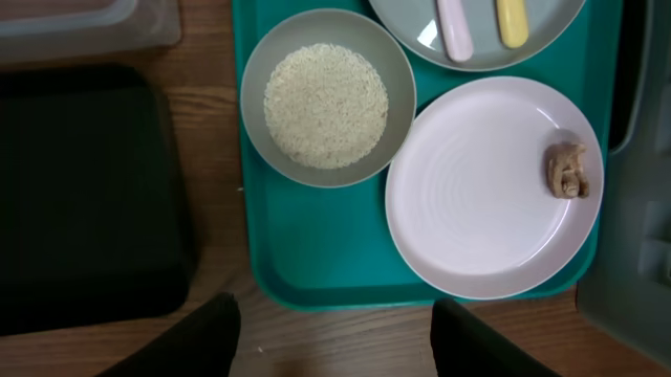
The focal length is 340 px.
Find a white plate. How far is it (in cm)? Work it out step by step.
Position in the image: (488, 236)
Opposite edges: (441, 289), (549, 88)
Size in pixels = √((549 - 441)² + (289 - 88)²) = 228 px
True size ≈ 18.6 cm
Distance = focal length · true size / size in pixels = 340 · 18.6 / 228 = 27.7 cm
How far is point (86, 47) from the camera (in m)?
0.228
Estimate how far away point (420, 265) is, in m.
0.294
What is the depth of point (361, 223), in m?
0.298
